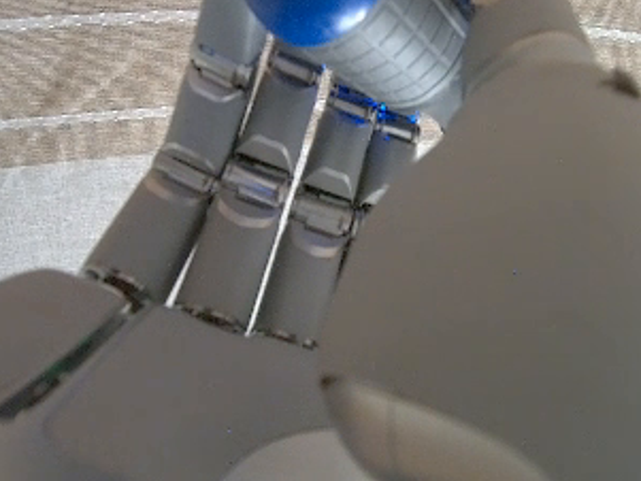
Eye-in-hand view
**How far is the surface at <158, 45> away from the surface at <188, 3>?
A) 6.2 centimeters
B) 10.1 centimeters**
A

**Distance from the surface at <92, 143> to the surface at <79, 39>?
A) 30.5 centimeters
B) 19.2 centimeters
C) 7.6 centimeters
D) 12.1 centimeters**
D

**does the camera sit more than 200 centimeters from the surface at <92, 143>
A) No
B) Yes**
A

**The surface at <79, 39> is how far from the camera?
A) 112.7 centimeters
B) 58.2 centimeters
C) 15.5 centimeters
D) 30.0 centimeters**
B

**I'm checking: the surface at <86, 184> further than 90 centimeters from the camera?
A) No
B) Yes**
A

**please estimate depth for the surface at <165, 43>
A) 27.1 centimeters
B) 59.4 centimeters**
B

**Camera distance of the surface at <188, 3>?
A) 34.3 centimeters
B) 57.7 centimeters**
B

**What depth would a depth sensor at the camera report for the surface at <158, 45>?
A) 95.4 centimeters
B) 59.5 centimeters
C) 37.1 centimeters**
B

